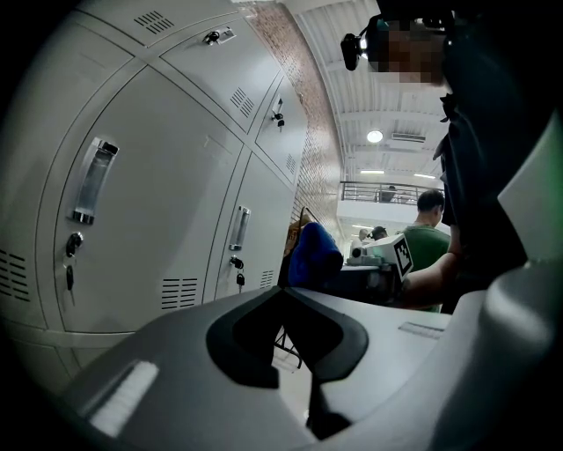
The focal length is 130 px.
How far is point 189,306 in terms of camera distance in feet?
0.688

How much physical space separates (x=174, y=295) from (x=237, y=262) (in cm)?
14.9

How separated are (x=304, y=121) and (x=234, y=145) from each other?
1.787 feet

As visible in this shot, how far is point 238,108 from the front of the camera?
0.858ft

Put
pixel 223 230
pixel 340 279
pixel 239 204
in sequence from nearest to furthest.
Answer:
pixel 340 279 → pixel 223 230 → pixel 239 204

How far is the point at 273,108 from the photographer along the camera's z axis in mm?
371

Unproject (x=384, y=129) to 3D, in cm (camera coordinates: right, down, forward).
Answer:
(365.5, -337.1, 341.4)

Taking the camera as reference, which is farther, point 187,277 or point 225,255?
point 225,255

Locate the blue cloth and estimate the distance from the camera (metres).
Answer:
(313, 255), 0.123 metres

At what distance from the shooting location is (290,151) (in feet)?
1.649

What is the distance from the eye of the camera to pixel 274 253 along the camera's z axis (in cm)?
45.6

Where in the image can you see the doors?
(149, 219)

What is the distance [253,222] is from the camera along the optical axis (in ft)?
1.178

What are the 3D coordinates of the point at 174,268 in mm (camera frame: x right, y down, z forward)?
(-188, 77, 189)

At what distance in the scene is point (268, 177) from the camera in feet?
1.301

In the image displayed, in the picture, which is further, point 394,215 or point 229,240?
point 394,215

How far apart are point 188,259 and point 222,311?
0.202 meters

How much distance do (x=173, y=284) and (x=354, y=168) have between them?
22.811 feet

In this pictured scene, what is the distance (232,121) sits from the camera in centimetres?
25.6
